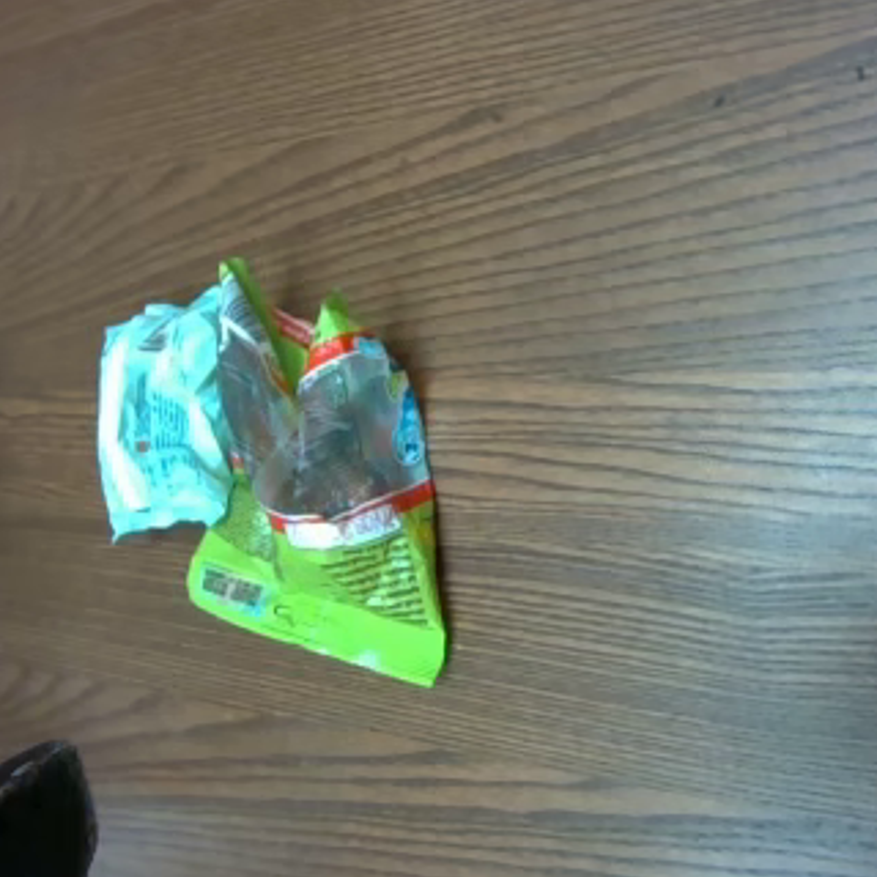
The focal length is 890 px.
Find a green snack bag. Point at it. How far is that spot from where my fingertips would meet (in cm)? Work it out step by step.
Where the fingertips would meet: at (513, 790), depth ≈ 9.5 cm
Green snack bag: at (313, 568), depth ≈ 38.0 cm
Ahead = object depth − fingertip depth = 38.0 − 9.5 = 28.5 cm
Right of the fingertips ≈ -8.6 cm
Down from the fingertips ≈ 1.0 cm
Total distance = √(ahead² + right² + down²) = √(28.5² + (-8.6)² + 1.0²) = 29.8 cm
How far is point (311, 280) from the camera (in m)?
0.435
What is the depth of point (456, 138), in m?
0.398
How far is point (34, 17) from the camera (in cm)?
53.5
